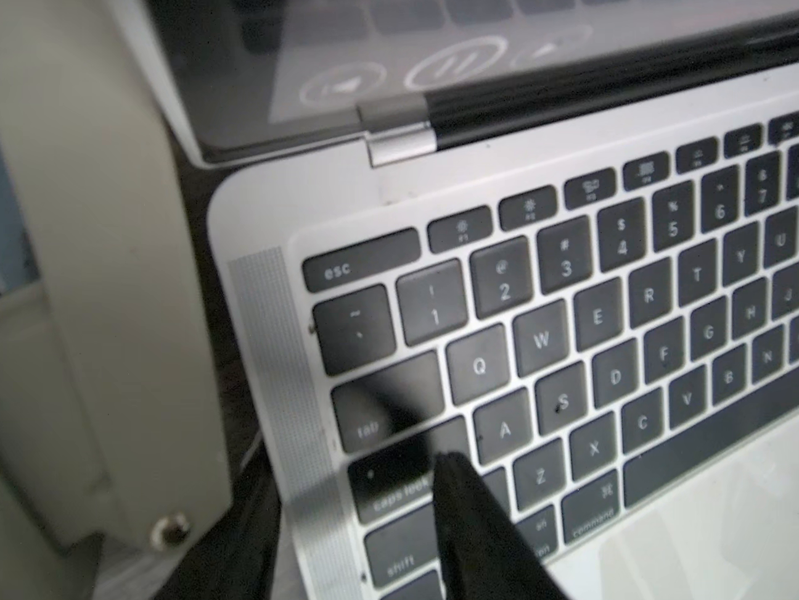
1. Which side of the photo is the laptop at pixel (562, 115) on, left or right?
right
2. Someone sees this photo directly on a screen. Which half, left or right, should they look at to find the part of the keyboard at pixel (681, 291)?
right
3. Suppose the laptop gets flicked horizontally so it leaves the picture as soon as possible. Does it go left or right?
right
